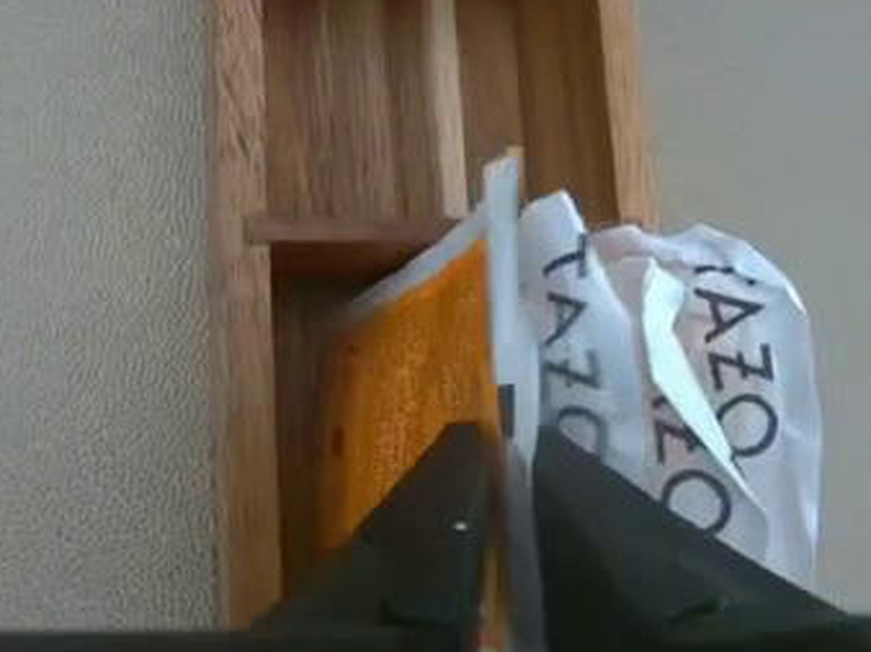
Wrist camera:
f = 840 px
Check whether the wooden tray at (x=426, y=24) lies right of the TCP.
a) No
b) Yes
a)
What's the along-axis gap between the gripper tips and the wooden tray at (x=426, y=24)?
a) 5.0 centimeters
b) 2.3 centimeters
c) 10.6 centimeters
c)
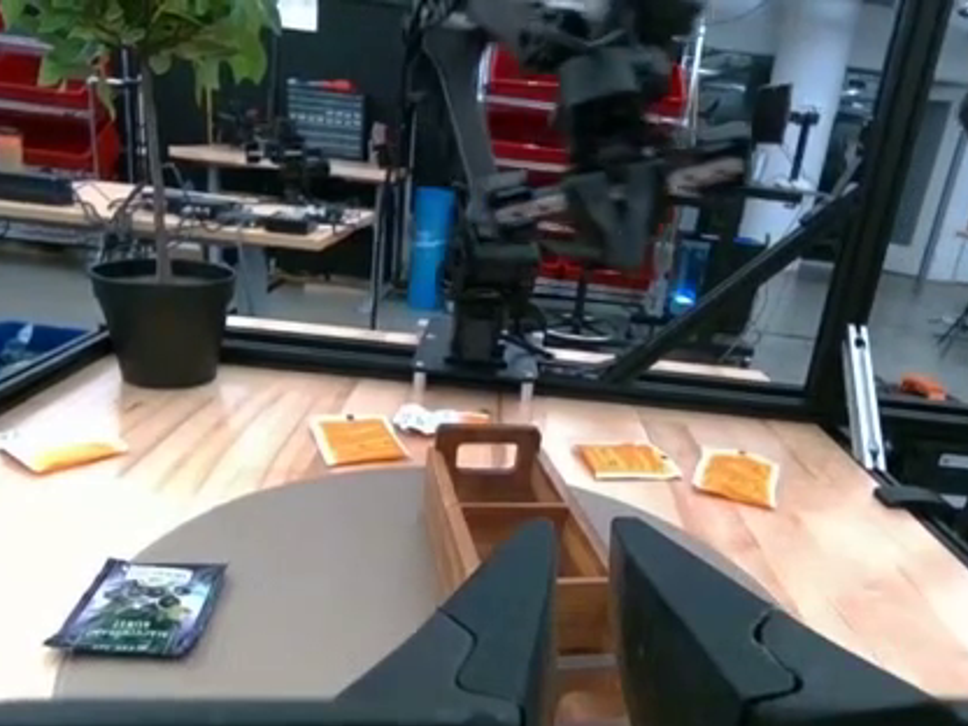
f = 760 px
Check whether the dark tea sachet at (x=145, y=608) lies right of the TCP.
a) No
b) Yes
a)
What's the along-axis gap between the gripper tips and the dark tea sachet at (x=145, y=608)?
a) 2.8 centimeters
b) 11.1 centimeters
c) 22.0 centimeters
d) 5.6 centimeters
c)
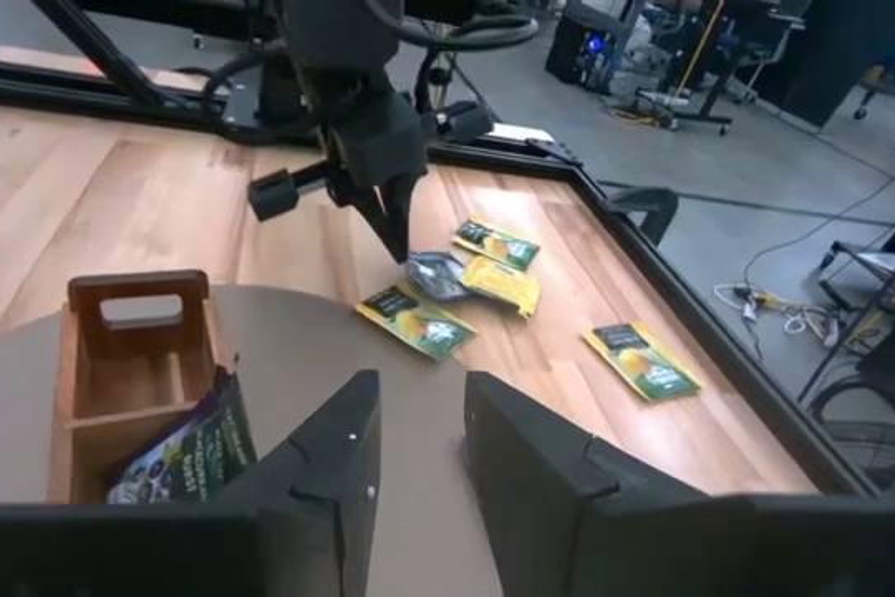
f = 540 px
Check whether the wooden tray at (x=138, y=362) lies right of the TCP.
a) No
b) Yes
a)
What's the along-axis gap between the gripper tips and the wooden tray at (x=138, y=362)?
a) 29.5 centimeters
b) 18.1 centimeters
b)
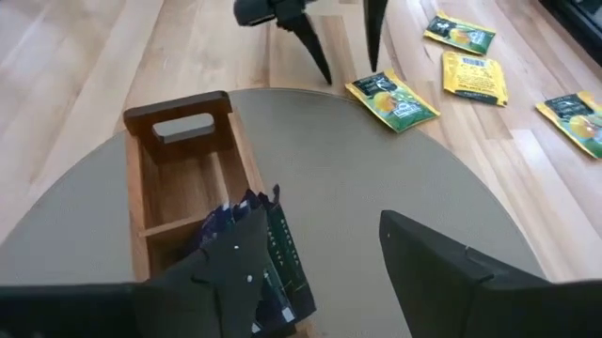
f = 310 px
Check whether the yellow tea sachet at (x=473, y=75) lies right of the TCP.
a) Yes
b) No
a)
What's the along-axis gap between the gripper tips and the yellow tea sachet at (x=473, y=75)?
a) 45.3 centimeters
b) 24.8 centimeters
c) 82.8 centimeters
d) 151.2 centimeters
b)
